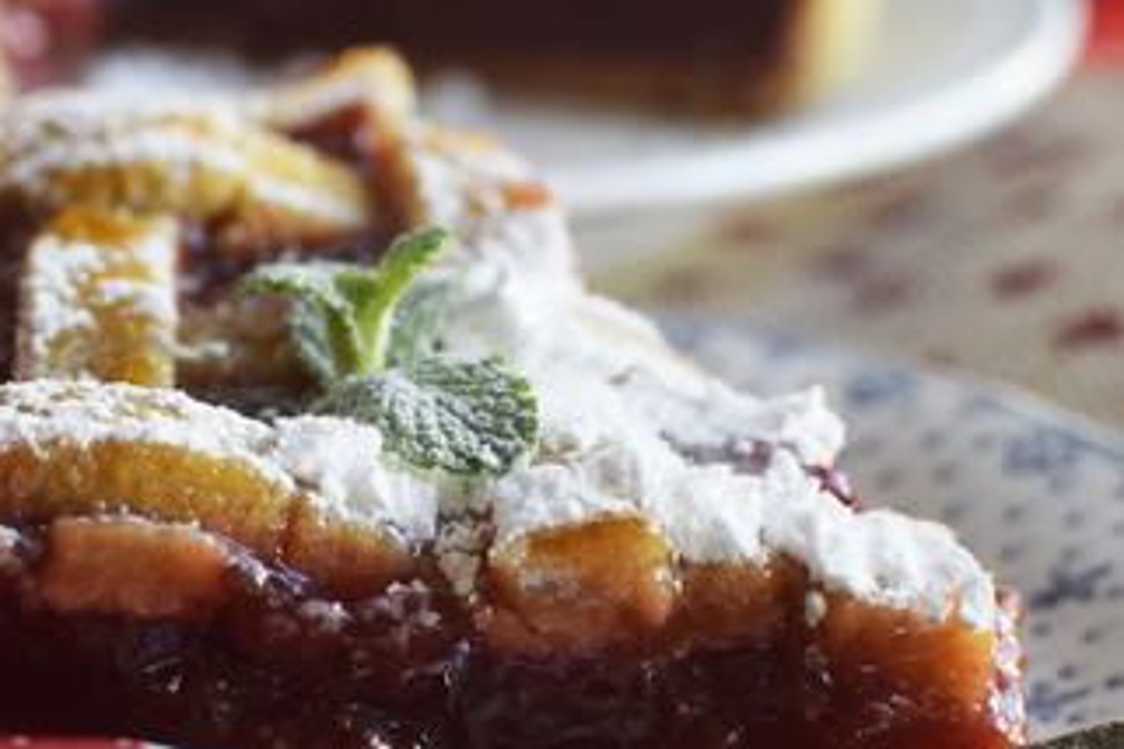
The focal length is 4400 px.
[INFO] the point at (1017, 544) distance from viewpoint: 14.7 inches
[INFO] the lattice pastry strip at (75, 463) depth: 13.1 inches
[INFO] range to the mint leaf sprig: 13.8 inches
